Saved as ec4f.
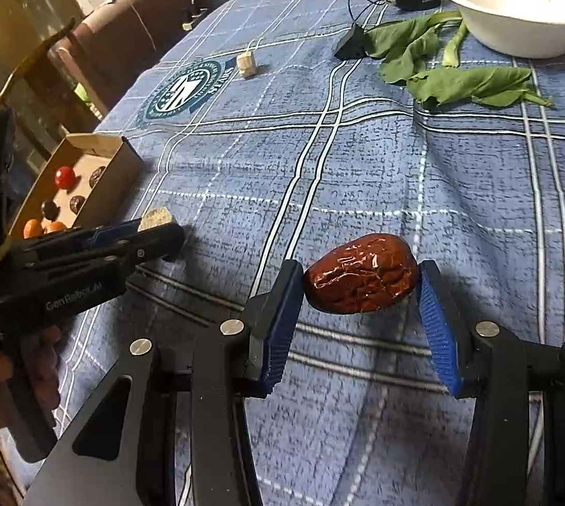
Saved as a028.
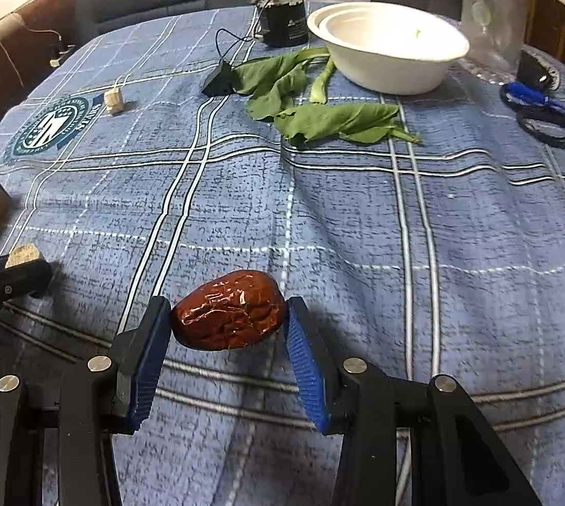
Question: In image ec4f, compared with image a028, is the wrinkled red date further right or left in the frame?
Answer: Right

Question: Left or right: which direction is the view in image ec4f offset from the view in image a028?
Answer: Left

